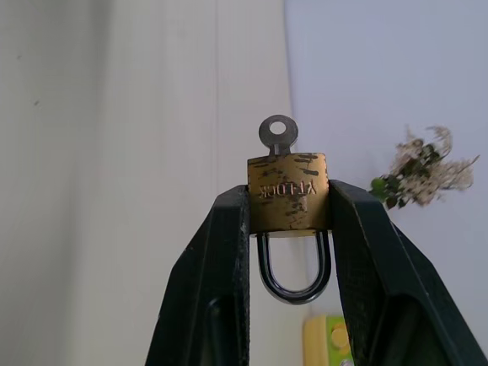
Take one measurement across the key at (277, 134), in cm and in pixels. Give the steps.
True span ~ 1.3 cm
Endpoints: (259, 134), (297, 134)
Apparent span = 297 - 259 = 38 px
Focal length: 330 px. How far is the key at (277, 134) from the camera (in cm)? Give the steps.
Depth = focal length * true span / apparent span = 330 * 1.3 / 38 = 11.3 cm
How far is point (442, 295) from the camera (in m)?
0.060
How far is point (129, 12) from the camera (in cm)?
23.7
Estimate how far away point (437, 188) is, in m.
0.543
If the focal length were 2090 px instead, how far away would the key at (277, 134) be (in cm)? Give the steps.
Depth = focal length * true span / apparent span = 2090 * 1.3 / 38 = 71.5 cm
